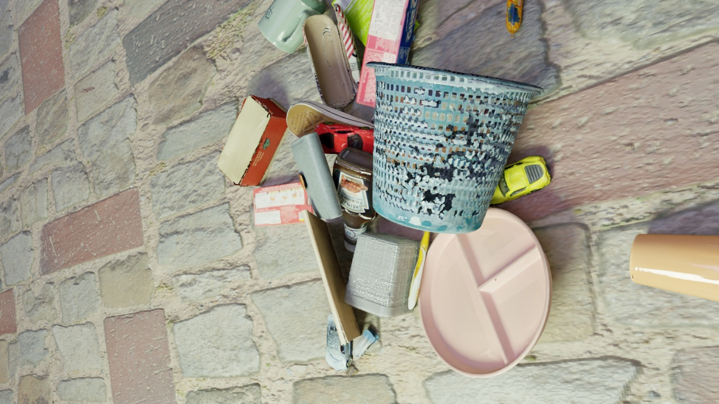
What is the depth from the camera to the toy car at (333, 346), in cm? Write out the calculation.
Edges: (332, 315), (332, 368)
Actual size across the line of sight ≈ 9.3 cm
Size in pixels = 368 − 315 = 53 px
Focal length ≈ 520 px
Depth = focal length × actual size / size in pixels = 520 × 9.3 / 53 = 91.2 cm
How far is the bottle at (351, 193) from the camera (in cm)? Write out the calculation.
Edges: (346, 147), (353, 251)
Actual size across the line of sight ≈ 16.5 cm
Size in pixels = √((353 − 346)² + (251 − 147)²) = 104 px
Depth = focal length × actual size / size in pixels = 520 × 16.5 / 104 = 82.5 cm
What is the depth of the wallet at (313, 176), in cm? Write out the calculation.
Edges: (302, 136), (331, 219)
Actual size across the line of sight ≈ 13.7 cm
Size in pixels = √((331 − 302)² + (219 − 136)²) = 88 px
Depth = focal length × actual size / size in pixels = 520 × 13.7 / 88 = 81.0 cm
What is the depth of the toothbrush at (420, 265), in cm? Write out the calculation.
Edges: (427, 231), (410, 309)
Actual size across the line of sight ≈ 12.4 cm
Size in pixels = √((427 − 410)² + (309 − 231)²) = 80 px
Depth = focal length × actual size / size in pixels = 520 × 12.4 / 80 = 80.6 cm
